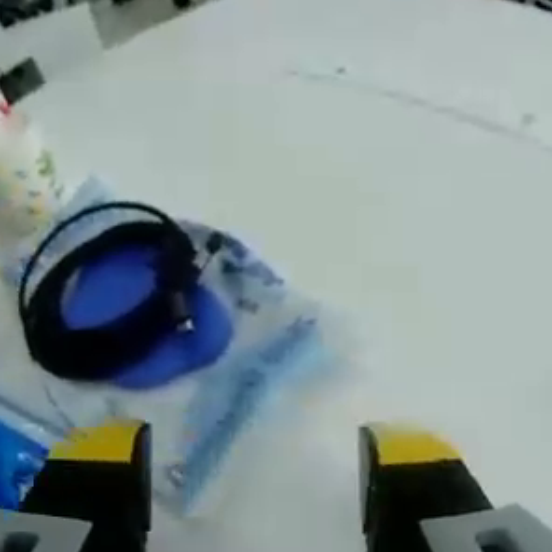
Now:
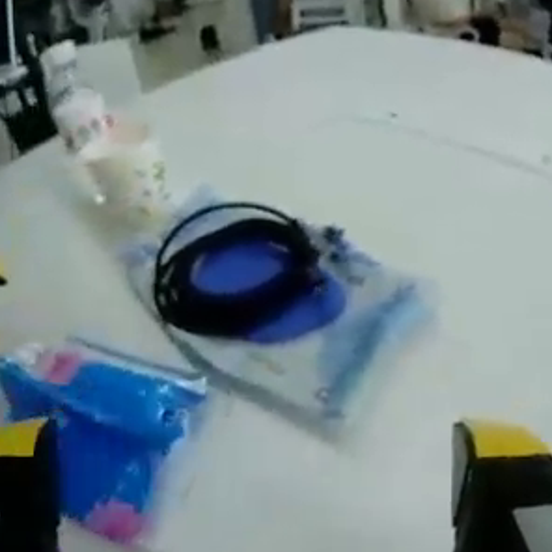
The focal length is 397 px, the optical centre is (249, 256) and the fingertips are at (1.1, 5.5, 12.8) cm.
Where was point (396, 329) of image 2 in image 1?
[281, 384]
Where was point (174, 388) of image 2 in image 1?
[29, 445]
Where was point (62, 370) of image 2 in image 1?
out of view
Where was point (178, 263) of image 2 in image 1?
[49, 283]
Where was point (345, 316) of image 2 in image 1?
[228, 354]
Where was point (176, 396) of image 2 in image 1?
[29, 455]
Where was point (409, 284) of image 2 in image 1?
[311, 316]
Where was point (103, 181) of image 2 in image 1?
out of view
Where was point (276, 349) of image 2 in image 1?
[141, 399]
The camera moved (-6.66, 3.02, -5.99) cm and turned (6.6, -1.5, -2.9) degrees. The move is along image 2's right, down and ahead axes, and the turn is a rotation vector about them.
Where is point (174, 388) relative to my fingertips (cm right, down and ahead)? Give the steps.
Same point in image 1: (29, 445)
Lens distortion: too large to triangulate
Depth by eye ≈ 20.7 cm
Right of the camera ≈ -4.1 cm
Down from the camera ≈ 7.3 cm
From the fingertips = (right, down, depth) − fingertips = (-4.1, 7.3, 20.7) − (1.1, 5.5, 12.8) = (-5.2, 1.8, 7.9) cm
Between the fingers? no
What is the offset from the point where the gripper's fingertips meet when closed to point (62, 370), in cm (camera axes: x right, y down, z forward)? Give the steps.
Same point in image 1: out of view, so can't triangulate
Depth by eye ≈ 23.1 cm
Right of the camera ≈ -12.2 cm
Down from the camera ≈ 7.4 cm
From the fingertips = (right, down, depth) − fingertips = (-12.2, 7.4, 23.1) − (1.1, 5.5, 12.8) = (-13.3, 1.9, 10.3) cm
Between the fingers? no
